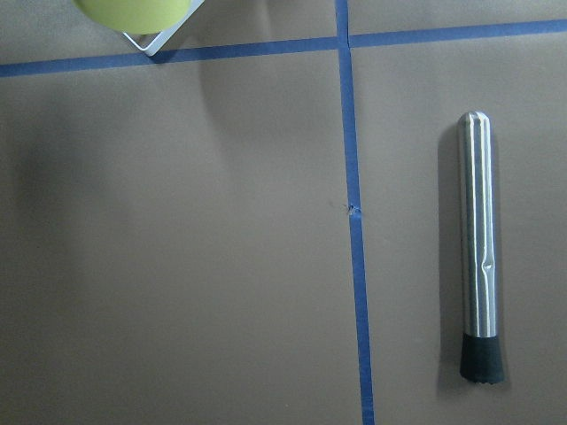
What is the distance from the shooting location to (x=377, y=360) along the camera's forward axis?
1.129 ft

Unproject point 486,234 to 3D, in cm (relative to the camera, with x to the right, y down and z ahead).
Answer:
(15.8, 1.5, 32.0)

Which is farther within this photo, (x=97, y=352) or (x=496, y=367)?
(x=97, y=352)

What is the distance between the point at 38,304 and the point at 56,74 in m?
0.19

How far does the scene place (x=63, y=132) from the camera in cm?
33.6

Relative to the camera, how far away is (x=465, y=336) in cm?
32.9

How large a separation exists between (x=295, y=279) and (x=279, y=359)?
6.9 centimetres

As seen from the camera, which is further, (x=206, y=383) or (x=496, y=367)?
(x=206, y=383)

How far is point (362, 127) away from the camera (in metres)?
0.33

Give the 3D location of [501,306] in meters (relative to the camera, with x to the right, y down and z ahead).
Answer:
(0.180, 0.076, 0.340)

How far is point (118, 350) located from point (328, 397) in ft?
0.59

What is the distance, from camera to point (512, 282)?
339 mm

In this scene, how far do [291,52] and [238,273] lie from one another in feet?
0.60

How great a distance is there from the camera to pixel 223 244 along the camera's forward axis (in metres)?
0.34

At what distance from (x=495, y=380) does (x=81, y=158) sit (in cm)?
37.3

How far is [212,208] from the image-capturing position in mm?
338

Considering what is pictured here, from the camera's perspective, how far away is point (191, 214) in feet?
1.11

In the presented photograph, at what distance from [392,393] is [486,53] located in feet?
0.95

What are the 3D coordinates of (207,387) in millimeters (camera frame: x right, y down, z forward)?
(-64, 145, 347)

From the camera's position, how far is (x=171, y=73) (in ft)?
1.09
